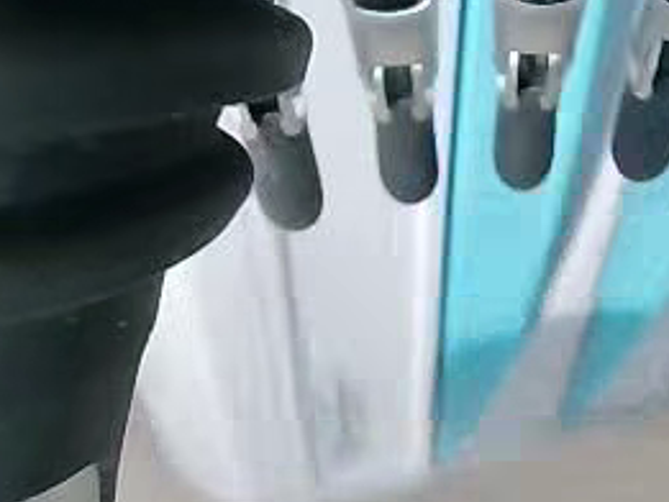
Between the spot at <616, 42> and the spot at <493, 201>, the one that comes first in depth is the spot at <616, 42>.
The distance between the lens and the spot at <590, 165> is thirty-five centimetres.
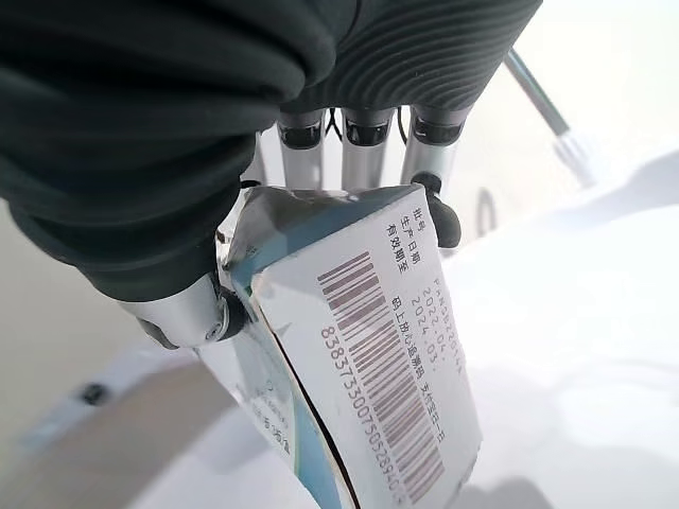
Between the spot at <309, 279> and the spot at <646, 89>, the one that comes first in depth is the spot at <309, 279>.
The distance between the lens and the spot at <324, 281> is seven centimetres.
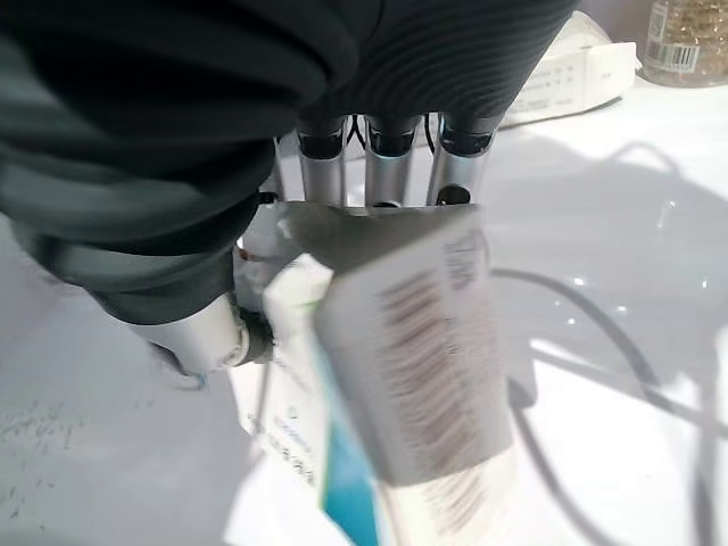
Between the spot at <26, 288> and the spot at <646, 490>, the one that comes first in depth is the spot at <646, 490>.
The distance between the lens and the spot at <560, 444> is twelve centimetres.
